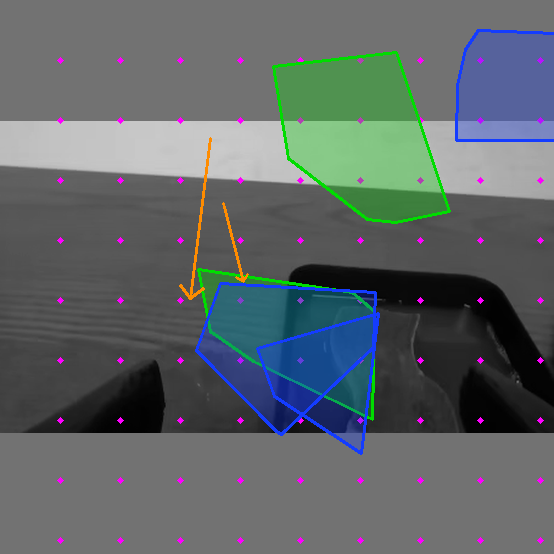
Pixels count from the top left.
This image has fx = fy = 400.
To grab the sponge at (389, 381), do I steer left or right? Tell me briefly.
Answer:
Right, as far as I can tell.
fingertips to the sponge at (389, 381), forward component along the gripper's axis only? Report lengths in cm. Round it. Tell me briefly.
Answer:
13 centimeters ahead.
